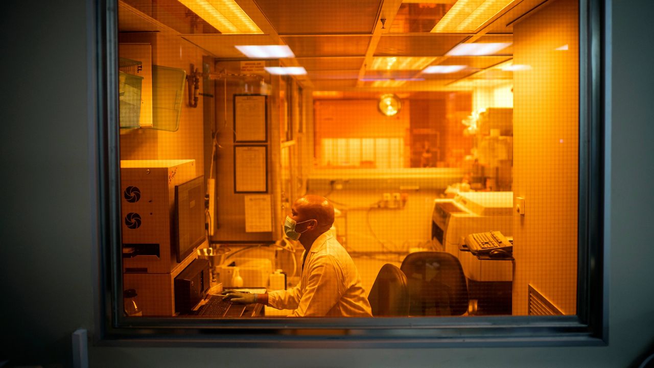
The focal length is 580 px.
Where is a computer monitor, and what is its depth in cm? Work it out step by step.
Pixel: (189, 216)
Edges: (182, 260), (193, 179)
Apparent size = sqrt((193 - 182)^2 + (260 - 179)^2) = 82 px
Physical size: about 37.2 cm
Distance = focal length * physical size / apparent size = 580 * 37.2 / 82 = 263.1 cm
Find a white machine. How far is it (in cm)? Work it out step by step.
Pixel: (158, 228)
Edges: (152, 315), (163, 160)
Apparent size = sqrt((163 - 152)^2 + (315 - 160)^2) = 155 px
Physical size: about 66.1 cm
Distance = focal length * physical size / apparent size = 580 * 66.1 / 155 = 247.3 cm
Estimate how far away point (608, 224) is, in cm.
190.8
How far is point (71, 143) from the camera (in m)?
1.958
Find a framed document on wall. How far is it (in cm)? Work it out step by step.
Pixel: (250, 169)
Edges: (250, 145), (251, 192)
Apparent size = sqrt((251 - 250)^2 + (192 - 145)^2) = 47 px
Physical size: about 30.1 cm
Distance = focal length * physical size / apparent size = 580 * 30.1 / 47 = 371.4 cm
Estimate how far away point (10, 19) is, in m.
1.962
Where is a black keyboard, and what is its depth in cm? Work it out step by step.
Pixel: (222, 309)
Edges: (202, 308), (244, 309)
Apparent size = sqrt((244 - 202)^2 + (309 - 308)^2) = 42 px
Physical size: about 19.0 cm
Distance = focal length * physical size / apparent size = 580 * 19.0 / 42 = 262.4 cm
